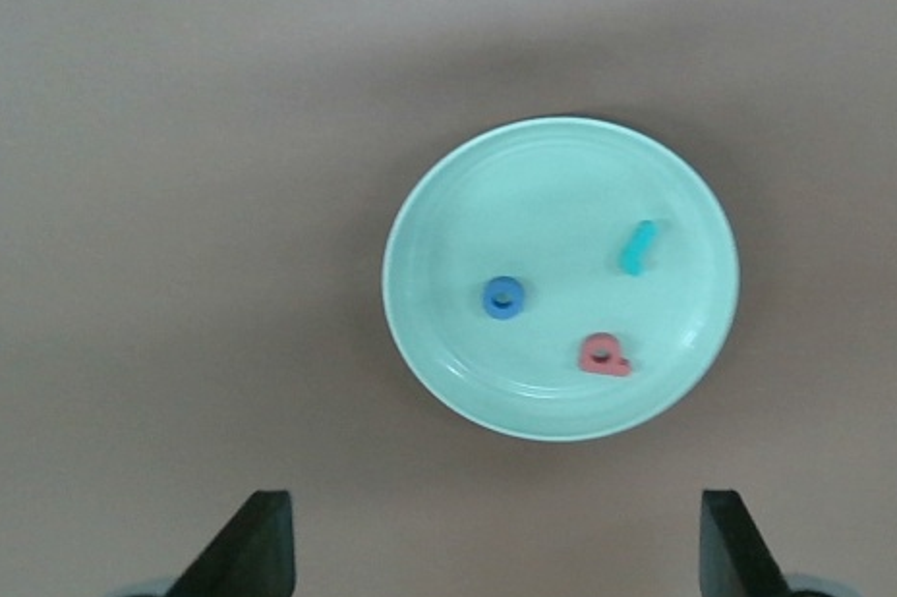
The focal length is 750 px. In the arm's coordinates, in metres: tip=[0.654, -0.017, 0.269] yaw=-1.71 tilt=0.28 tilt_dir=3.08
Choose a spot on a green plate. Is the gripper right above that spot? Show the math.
Green plate: at (563, 275)
Spot straight below the gripper: (514, 165)
Gap right in the picture: about 0.026 m
Gap up in the picture: about -0.067 m
Picture right, in the arm's axes = (cos(yaw), sin(yaw)) = (cos(-1.71), sin(-1.71)) = (-0.139, -0.990)
Picture up, in the arm's axes = (-sin(yaw), cos(yaw)) = (0.990, -0.139)
Move = gap right * picture right + gap up * picture up = 0.026 * (-0.139, -0.990) + (-0.067) * (0.990, -0.139) = (-0.070, -0.016) m
Goal = tip + move = (0.654, -0.017) + (-0.070, -0.016) = (0.584, -0.033) m
Distance to move = sqrt((-0.070)^2 + (-0.016)^2) = 0.072 m
Lined up (within 0.02 m)? 0.072 >= 0.02, so no
